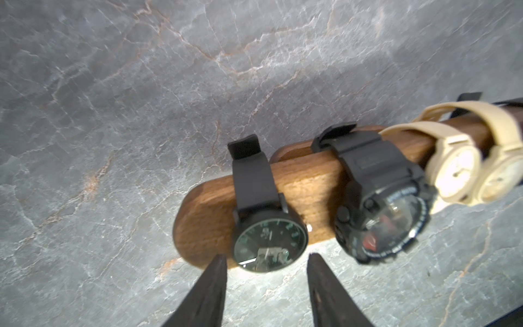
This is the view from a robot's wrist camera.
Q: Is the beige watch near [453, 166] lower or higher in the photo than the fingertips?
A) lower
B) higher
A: B) higher
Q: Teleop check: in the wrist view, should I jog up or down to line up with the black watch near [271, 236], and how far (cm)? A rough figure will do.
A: 2 cm up
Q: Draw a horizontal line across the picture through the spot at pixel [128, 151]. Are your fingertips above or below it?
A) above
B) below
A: B) below
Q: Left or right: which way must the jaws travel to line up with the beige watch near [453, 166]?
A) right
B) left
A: A) right
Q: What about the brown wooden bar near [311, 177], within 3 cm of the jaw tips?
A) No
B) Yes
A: A) No
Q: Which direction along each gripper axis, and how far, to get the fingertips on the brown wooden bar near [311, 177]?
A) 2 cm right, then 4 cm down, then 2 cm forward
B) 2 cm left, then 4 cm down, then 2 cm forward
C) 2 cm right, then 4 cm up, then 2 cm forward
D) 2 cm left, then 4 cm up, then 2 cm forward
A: C) 2 cm right, then 4 cm up, then 2 cm forward
